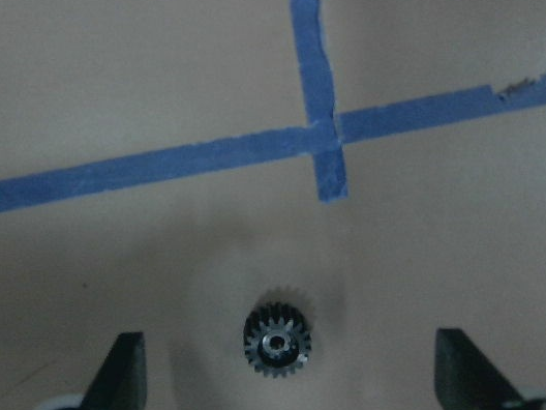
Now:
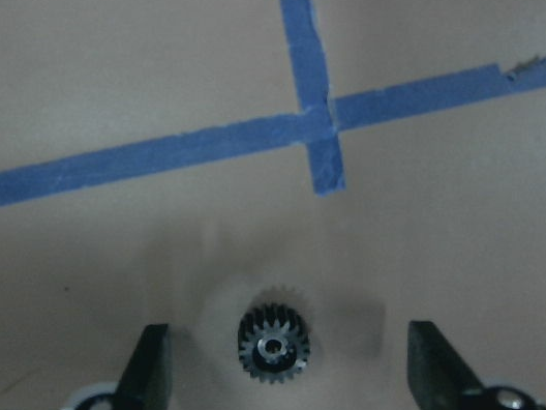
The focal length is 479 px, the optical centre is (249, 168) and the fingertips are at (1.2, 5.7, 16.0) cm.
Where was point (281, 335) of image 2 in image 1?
[285, 332]
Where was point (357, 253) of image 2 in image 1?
[357, 256]
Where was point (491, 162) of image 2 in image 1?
[483, 174]
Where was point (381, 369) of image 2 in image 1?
[379, 366]
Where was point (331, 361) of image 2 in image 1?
[331, 357]
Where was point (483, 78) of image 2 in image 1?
[477, 97]
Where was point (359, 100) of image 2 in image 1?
[362, 116]
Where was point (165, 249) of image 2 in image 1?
[178, 249]
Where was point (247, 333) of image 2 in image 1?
[253, 330]
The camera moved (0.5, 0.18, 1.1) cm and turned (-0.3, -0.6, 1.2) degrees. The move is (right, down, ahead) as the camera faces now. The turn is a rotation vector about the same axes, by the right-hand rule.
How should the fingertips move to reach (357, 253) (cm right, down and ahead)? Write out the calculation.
In image 1: (357, 256)
Lens distortion: small
Corrected for the turn = (357, 256) rotated by (0.3, 0.6, -1.2) degrees = (364, 251)
Parallax in x = 364 − 357 = 7 px, too small to triangulate
Depth by eye ≈ 15.0 cm
Right of the camera = (x − centre x) × depth / focal length = (357 − 249) × 15.0 / 479 = 3.4 cm
Down from the camera = (y − centre y) × depth / focal length = (253 − 168) × 15.0 / 479 = 2.7 cm
Offset = (right, down, depth) − fingertips = (3.4, 2.7, 15.0) − (1.2, 5.7, 16.0) = (2.2, -3.0, -1.0) cm
Between the fingers? no
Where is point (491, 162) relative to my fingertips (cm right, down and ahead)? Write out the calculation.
In image 1: (483, 174)
Lens distortion: small
Corrected for the turn = (483, 174) rotated by (0.3, 0.6, -1.2) degrees = (489, 167)
Parallax in y = 167 − 162 = 5 px, too small to triangulate
Depth by eye ≈ 14.6 cm
Right of the camera = (x − centre x) × depth / focal length = (491 − 249) × 14.6 / 479 = 7.4 cm
Down from the camera = (y − centre y) × depth / focal length = (162 − 168) × 14.6 / 479 = -0.2 cm
Offset = (right, down, depth) − fingertips = (7.4, -0.2, 14.6) − (1.2, 5.7, 16.0) = (6.2, -5.9, -1.4) cm
Between the fingers? no
